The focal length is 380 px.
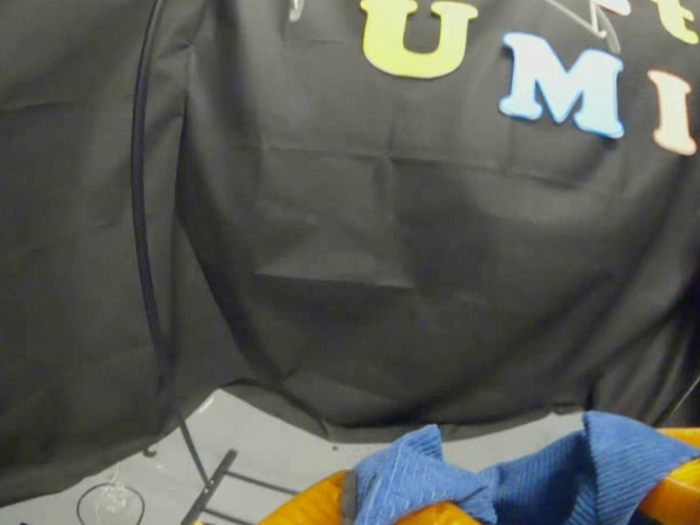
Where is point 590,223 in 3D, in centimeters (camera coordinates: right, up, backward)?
(52.5, 10.4, -70.2)

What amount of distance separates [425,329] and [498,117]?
1.924ft

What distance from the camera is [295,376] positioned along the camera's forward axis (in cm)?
101.2

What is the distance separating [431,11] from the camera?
693 mm

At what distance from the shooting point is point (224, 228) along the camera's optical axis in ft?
3.06

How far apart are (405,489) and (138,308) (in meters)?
1.08

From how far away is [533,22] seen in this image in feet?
2.12

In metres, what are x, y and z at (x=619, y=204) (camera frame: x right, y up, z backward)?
(0.605, 0.157, -0.682)

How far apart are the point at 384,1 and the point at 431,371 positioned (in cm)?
105.8

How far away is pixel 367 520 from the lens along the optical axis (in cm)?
8.4

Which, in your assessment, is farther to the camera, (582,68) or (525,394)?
(525,394)

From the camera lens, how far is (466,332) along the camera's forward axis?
851mm

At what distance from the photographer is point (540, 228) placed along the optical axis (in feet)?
2.42

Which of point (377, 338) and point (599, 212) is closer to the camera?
point (599, 212)

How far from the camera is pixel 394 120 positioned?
2.575 ft

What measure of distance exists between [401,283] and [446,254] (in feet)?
0.44

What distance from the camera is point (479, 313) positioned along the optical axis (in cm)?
83.1

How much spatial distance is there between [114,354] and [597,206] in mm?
1337

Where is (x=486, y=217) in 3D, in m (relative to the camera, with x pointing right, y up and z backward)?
(0.296, 0.114, -0.776)

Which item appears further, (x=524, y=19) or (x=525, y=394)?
(x=525, y=394)

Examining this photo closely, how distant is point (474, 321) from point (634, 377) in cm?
51.8
